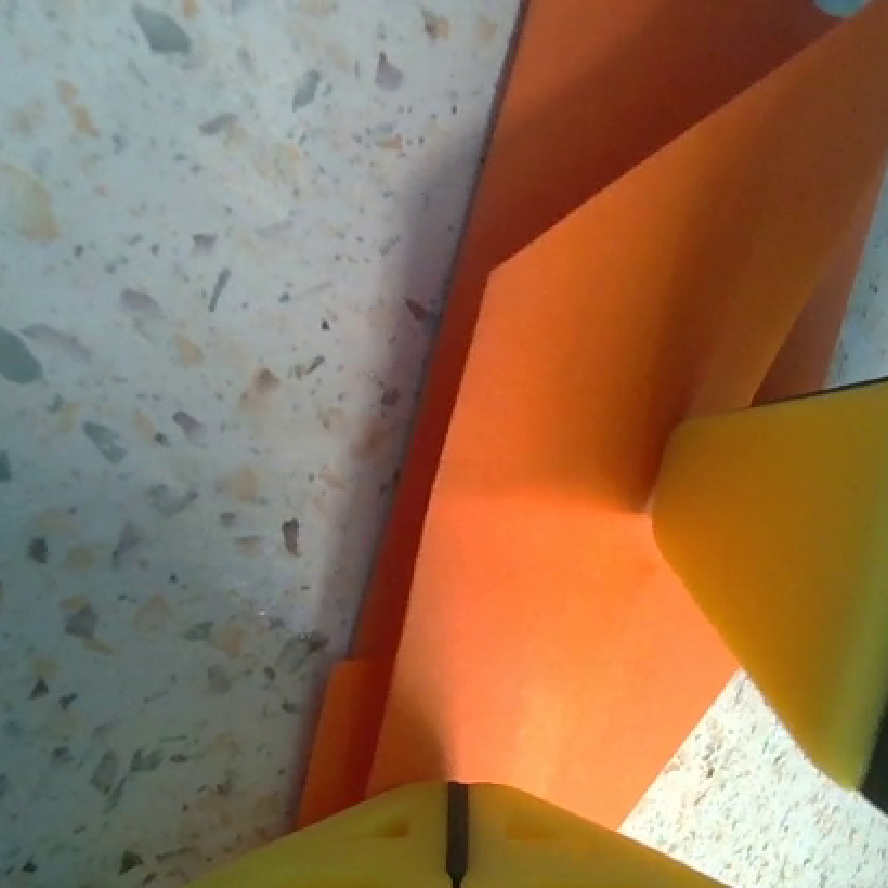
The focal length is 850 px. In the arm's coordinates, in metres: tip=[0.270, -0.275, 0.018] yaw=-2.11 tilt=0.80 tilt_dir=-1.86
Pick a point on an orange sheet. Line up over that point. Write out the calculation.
Orange sheet: pixel (672, 206)
Going straight down, the gripper lands at: (405, 793)
Gap right in the image ≈ 0.033 m
Gap up in the image ≈ 0.066 m
Image right, in the arm's axes = (cos(yaw), sin(yaw)) = (cos(-2.11), sin(-2.11)) = (-0.513, -0.858)
Image up, in the arm's axes = (-sin(yaw), cos(yaw)) = (0.858, -0.513)
Move = gap right · image right + gap up · image up = 0.033 · (-0.513, -0.858) + 0.066 · (0.858, -0.513) = (0.040, -0.062) m
Target = tip + move = (0.270, -0.275) + (0.040, -0.062) = (0.310, -0.337) m
Length of the move = √(0.040² + (-0.062)²) = 0.074 m
Lined up before the move (within 0.02 m)? 0.074 ≥ 0.02, so no
